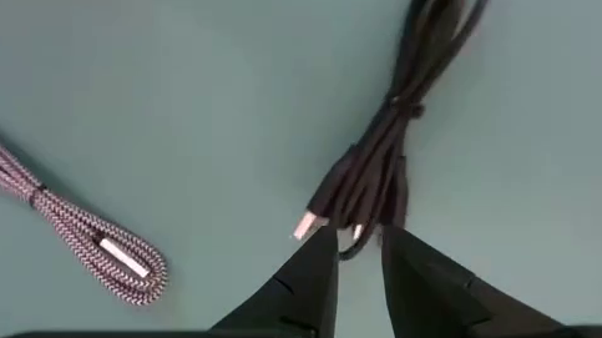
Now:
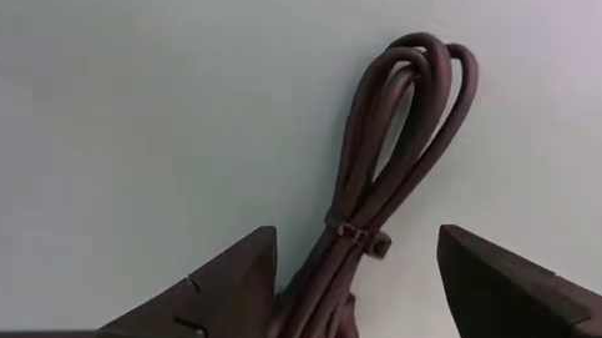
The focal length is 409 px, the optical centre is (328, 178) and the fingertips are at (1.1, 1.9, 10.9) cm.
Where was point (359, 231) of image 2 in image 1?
[403, 102]
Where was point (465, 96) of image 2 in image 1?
[482, 4]
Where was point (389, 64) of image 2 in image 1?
out of view
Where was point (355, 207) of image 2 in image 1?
[403, 86]
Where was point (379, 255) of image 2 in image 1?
[418, 116]
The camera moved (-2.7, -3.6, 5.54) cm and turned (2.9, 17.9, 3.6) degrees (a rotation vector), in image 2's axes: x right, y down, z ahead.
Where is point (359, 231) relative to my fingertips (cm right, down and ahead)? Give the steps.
In image 1: (403, 102)
Lens distortion: small
Without the rotation = (403, 102) rotated by (-2.9, -17.9, -3.6) degrees = (270, 123)
Shift in y = 123 - 231 = -108 px
Pixels from centre = 123 - 178 = -55 px
Depth = (focal length · move down - pixels from centre · move ahead) / shift = (409 · (-3.6) - (-55) · 5.54) / (-108) = (-1472.4 - (-304.7)) / (-108) = -1167.7 / (-108) = 10.8 cm
Right of the camera = (x - centre x) · depth / focal length = (359 - 328) · 10.8 / 409 = 0.8 cm
Down from the camera = (y - centre y) · depth / focal length = (231 - 178) · 10.8 / 409 = 1.4 cm
From the fingertips = (right, down, depth) - fingertips = (0.8, 1.4, 10.8) - (1.1, 1.9, 10.9) = (-0.3, -0.5, -0.1) cm
Between the fingers? yes
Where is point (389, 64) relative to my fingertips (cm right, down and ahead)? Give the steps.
In image 1: out of view, so can't triangulate
Depth by eye ≈ 9.9 cm
Right of the camera = (x - centre x) · depth / focal length = (389 - 328) · 9.9 / 409 = 1.5 cm
Down from the camera = (y - centre y) · depth / focal length = (64 - 178) · 9.9 / 409 = -2.8 cm
From the fingertips = (right, down, depth) - fingertips = (1.5, -2.8, 9.9) - (1.1, 1.9, 10.9) = (0.4, -4.7, -1.0) cm
Between the fingers? no
